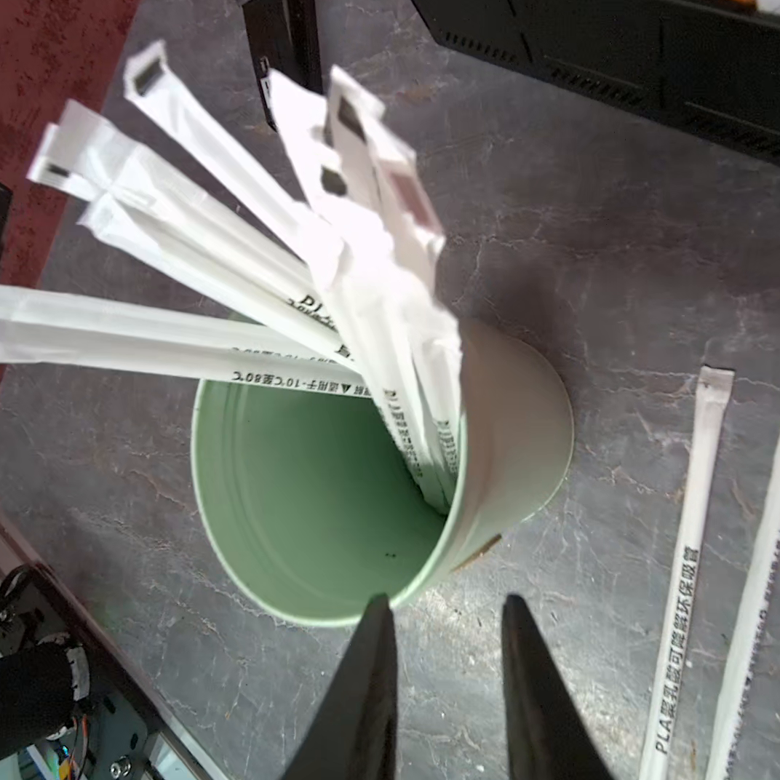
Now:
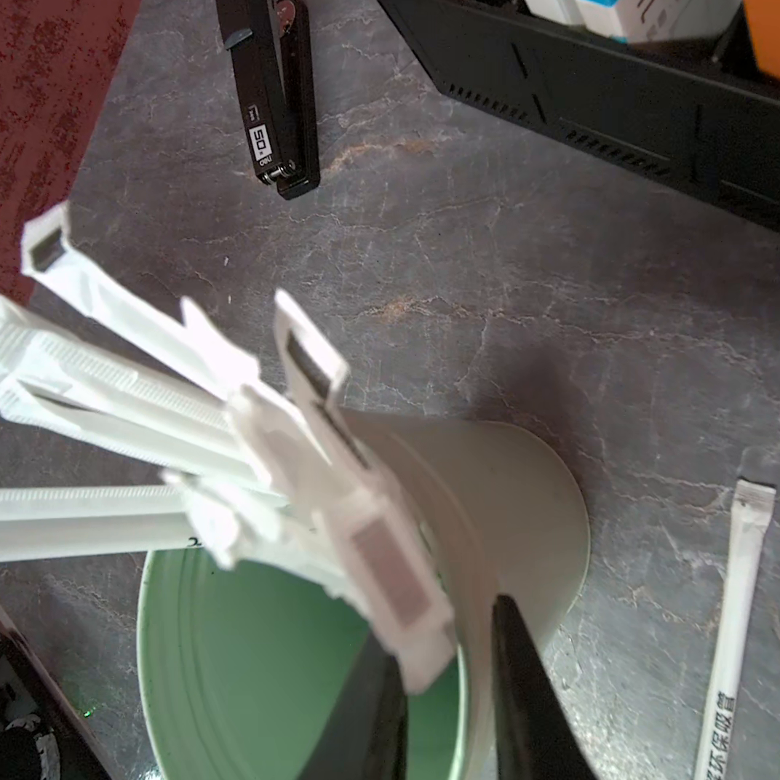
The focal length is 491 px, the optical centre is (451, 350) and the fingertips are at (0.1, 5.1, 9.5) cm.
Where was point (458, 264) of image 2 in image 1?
[454, 197]
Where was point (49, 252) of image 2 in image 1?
[149, 77]
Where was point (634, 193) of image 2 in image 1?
[612, 125]
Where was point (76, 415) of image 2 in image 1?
[156, 234]
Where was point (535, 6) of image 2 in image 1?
out of view
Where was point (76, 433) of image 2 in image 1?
[155, 252]
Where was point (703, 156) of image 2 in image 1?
[669, 80]
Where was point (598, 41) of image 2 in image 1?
out of view
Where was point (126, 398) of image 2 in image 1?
[198, 216]
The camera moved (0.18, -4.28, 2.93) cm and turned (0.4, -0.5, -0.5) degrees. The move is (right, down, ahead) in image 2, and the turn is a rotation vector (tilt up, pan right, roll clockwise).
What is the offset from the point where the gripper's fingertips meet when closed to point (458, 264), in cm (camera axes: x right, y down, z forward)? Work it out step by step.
In image 1: (454, 197)
Lens distortion: small, but non-square pixels can throw off triangulation
Depth ≈ 29.0 cm
Right of the camera ≈ 0.4 cm
Down from the camera ≈ -4.7 cm
From the fingertips = (right, down, depth) - fingertips = (0.4, -4.7, 29.0) - (0.1, 5.1, 9.5) = (0.3, -9.8, 19.5) cm
Between the fingers? no
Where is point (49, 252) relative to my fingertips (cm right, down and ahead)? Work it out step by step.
In image 1: (149, 77)
Lens distortion: small, but non-square pixels can throw off triangulation
Depth ≈ 8.5 cm
Right of the camera = (x - centre x) * depth / focal length = (49 - 451) * 8.5 / 491 = -7.0 cm
Down from the camera = (y - centre y) * depth / focal length = (252 - 350) * 8.5 / 491 = -1.7 cm
From the fingertips = (right, down, depth) - fingertips = (-7.0, -1.7, 8.5) - (0.1, 5.1, 9.5) = (-7.1, -6.8, -1.0) cm
Between the fingers? no
